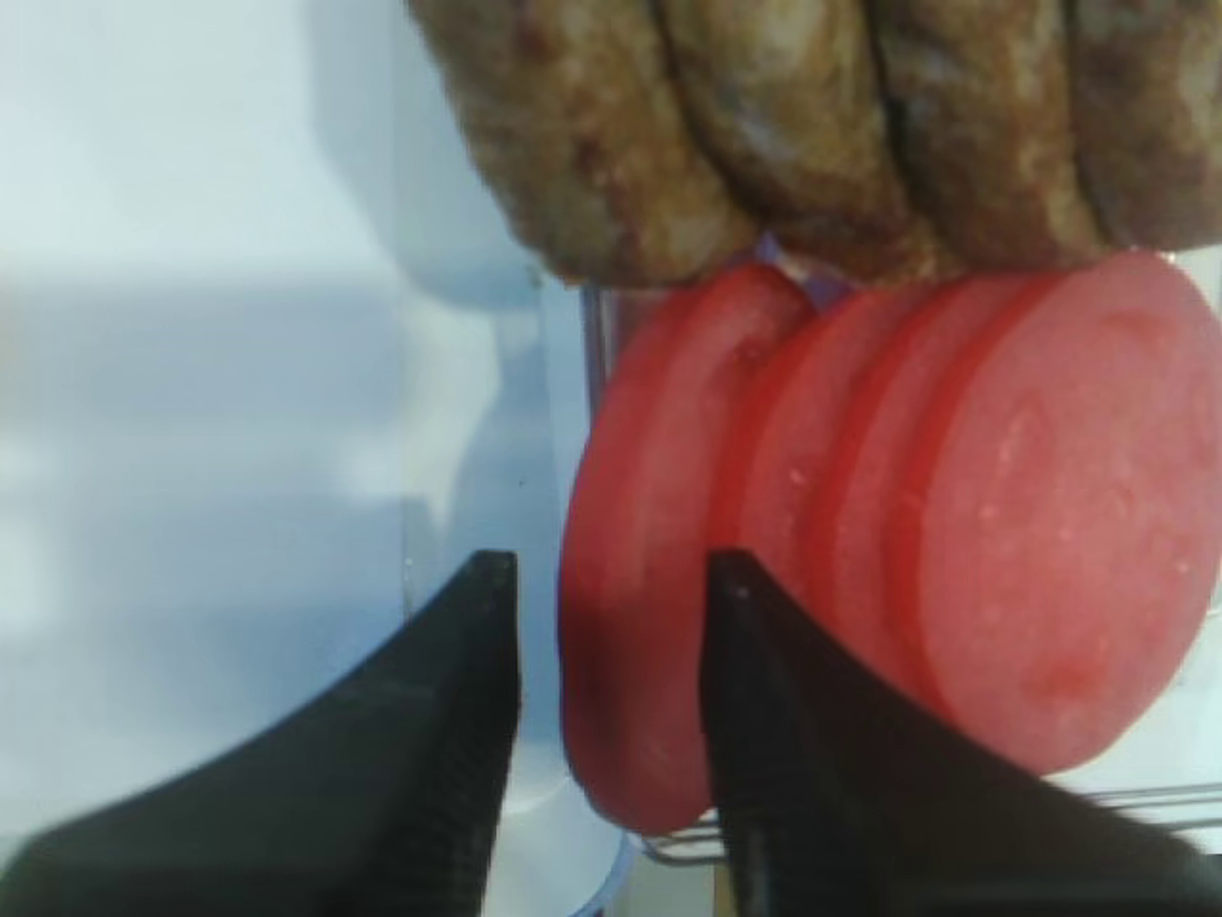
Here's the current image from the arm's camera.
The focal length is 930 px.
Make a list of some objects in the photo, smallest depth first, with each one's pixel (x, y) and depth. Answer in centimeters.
1. brown sausage: [569, 111]; 8.5 cm
2. brown sausage: [781, 94]; 9.4 cm
3. brown sausage: [978, 90]; 9.8 cm
4. brown sausage: [1148, 77]; 9.8 cm
5. red tomato slice: [632, 558]; 11.0 cm
6. red tomato slice: [787, 426]; 12.8 cm
7. red tomato slice: [841, 539]; 13.0 cm
8. red tomato slice: [1054, 535]; 14.2 cm

